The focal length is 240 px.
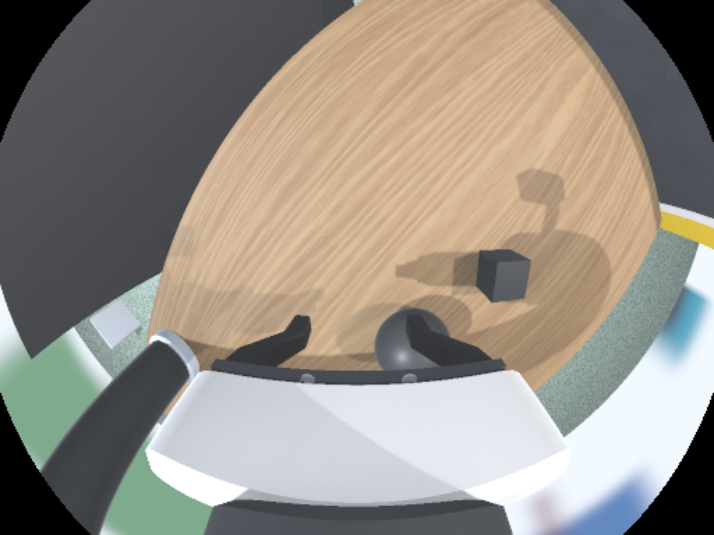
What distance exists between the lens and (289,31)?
0.322 meters

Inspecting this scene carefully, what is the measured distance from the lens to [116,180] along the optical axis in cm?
25.2

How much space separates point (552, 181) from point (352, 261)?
218 millimetres

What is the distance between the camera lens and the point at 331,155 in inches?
6.86

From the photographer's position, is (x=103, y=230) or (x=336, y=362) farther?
(x=103, y=230)

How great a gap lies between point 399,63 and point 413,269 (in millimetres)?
184

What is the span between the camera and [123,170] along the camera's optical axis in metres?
0.256

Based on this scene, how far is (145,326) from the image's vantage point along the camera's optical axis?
1481 mm

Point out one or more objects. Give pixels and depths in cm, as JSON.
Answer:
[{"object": "cube", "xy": [502, 275], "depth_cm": 16.4}, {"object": "ball", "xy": [398, 344], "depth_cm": 16.5}]

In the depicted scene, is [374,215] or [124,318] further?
[124,318]

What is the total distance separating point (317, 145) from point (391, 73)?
0.090 metres

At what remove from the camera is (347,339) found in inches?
9.09

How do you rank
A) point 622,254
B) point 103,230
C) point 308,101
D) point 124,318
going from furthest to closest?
1. point 124,318
2. point 103,230
3. point 622,254
4. point 308,101

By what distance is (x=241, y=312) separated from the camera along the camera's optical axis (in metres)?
0.228

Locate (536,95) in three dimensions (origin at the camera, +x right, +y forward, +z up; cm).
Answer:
(17.5, 13.7, 16.8)

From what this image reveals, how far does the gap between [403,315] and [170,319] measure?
0.296 meters

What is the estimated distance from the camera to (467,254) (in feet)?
0.642

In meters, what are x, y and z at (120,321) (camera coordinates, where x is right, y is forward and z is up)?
(-2.101, 1.291, -0.477)
